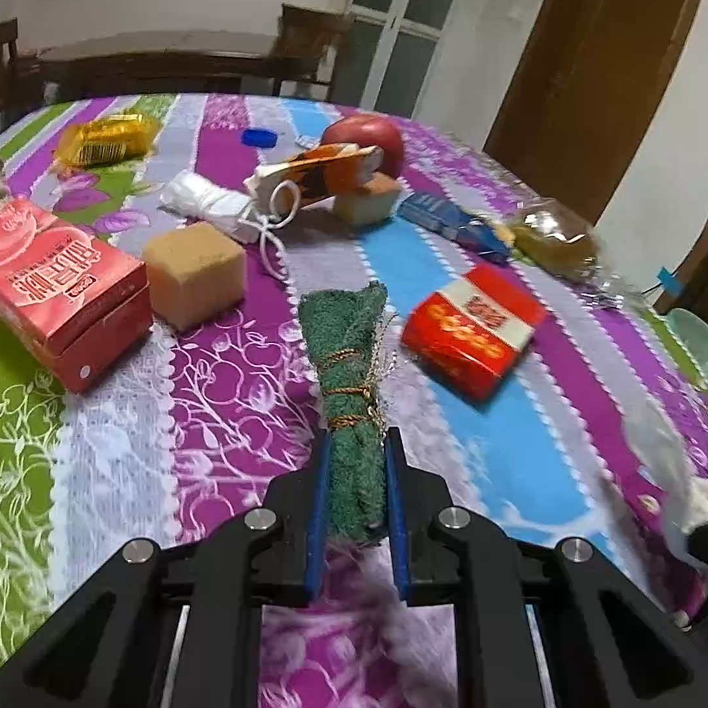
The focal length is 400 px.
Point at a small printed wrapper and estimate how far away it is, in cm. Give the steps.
Pixel: (472, 327)
Edge pixels: (434, 292), (516, 360)
Span in the image = sqrt((516 - 434)^2 + (360 - 292)^2) = 107 px
Real span: about 5.6 cm
Distance from the camera = focal length * real span / span in the image = 400 * 5.6 / 107 = 20.9 cm
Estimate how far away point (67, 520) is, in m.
0.103
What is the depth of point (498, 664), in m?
0.041
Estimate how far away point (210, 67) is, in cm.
87.4
